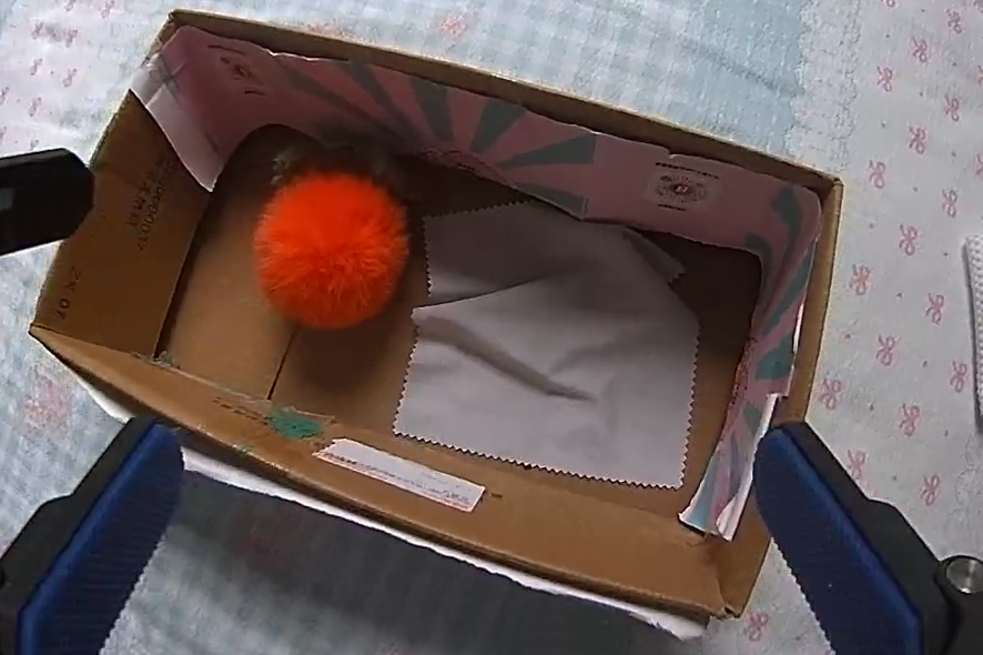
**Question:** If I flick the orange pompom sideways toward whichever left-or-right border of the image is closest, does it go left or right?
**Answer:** Left.

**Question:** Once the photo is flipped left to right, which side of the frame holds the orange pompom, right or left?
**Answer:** Right.

